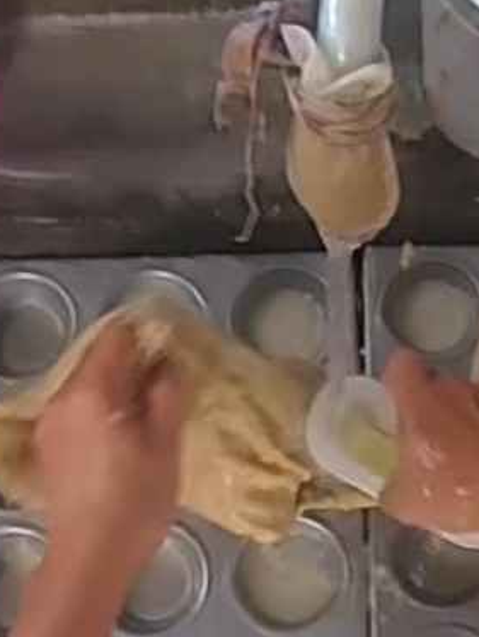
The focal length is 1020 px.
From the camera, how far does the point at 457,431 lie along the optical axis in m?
0.502

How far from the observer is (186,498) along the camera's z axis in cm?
57.5

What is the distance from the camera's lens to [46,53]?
2.209 feet

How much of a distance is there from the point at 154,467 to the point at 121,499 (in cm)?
2.0

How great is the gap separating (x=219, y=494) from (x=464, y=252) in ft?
0.740

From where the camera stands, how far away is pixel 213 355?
541mm

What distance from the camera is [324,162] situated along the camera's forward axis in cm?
30.6

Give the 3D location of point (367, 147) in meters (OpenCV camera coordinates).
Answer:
(0.037, -0.048, 0.302)

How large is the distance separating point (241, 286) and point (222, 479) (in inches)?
5.88

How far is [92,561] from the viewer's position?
422mm

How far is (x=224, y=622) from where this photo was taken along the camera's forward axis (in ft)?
1.947

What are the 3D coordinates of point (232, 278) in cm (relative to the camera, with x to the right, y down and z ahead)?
(-0.4, -2.5, 67.2)

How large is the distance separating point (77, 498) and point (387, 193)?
0.656 feet

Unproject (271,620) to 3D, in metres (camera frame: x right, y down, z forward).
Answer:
(0.019, 0.182, 0.600)

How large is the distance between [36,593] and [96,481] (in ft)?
0.176

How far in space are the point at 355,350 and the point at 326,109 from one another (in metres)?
0.363

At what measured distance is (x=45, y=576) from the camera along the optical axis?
0.430 metres

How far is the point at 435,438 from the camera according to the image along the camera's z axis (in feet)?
1.664
